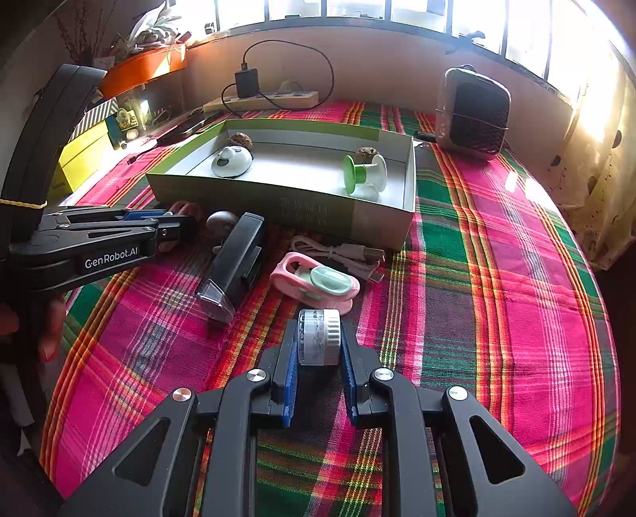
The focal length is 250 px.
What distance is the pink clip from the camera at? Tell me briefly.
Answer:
The estimated depth of the pink clip from the camera is 13 centimeters.
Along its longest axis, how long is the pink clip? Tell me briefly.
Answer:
At its longest, the pink clip measures roughly 4 centimeters.
